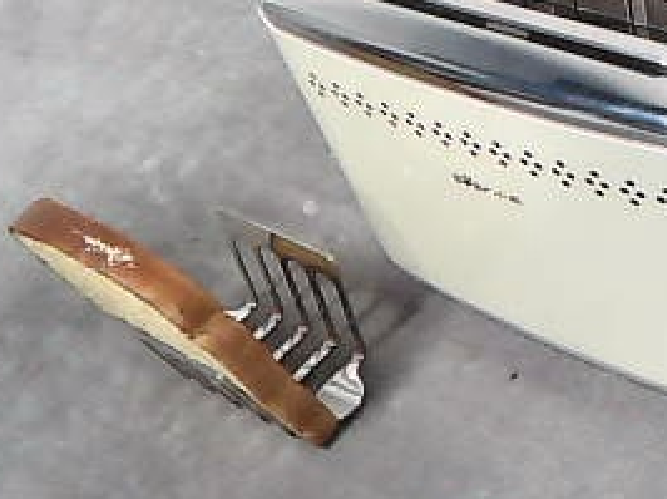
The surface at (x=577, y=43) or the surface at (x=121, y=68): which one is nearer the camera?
The surface at (x=577, y=43).
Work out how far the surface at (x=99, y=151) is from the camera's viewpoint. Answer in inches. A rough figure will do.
29 inches.
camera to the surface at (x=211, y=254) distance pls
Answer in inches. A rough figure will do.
25 inches.
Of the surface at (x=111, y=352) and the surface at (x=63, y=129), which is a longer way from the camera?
The surface at (x=63, y=129).
